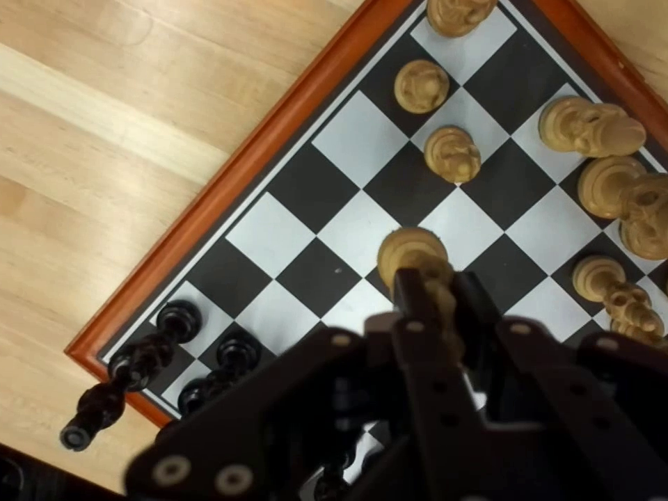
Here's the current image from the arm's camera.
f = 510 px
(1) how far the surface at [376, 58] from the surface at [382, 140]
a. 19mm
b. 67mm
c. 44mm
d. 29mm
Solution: c
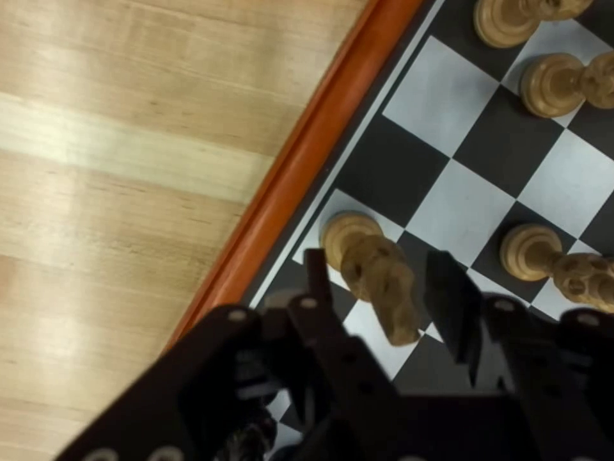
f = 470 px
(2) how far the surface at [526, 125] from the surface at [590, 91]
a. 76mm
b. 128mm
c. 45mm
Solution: c
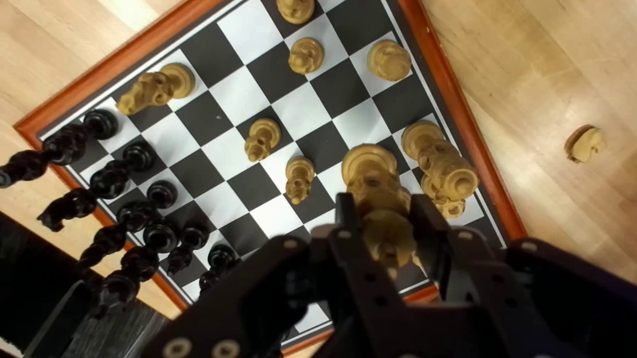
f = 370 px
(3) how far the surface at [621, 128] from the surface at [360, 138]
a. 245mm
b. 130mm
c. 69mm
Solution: a
